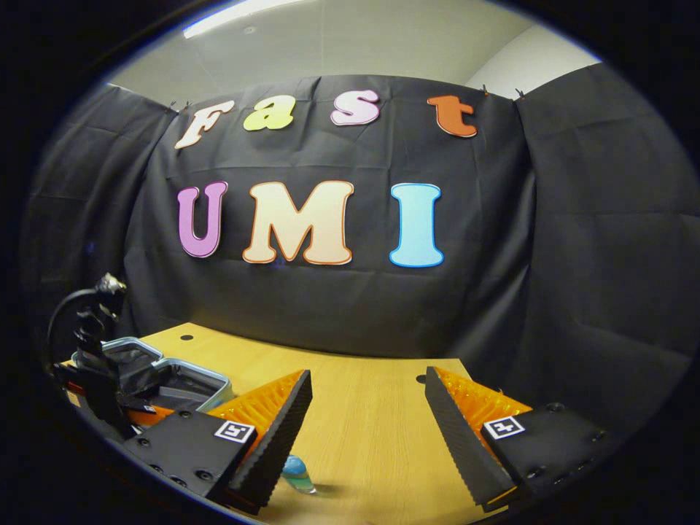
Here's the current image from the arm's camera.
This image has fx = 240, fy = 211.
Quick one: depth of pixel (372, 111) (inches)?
28 in.
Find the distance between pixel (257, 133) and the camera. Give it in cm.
75 cm.
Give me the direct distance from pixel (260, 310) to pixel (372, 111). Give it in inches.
37 in.
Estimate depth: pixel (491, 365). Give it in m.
0.67 m.
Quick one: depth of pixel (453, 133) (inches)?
27 in.
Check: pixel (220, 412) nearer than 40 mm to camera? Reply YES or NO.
NO.
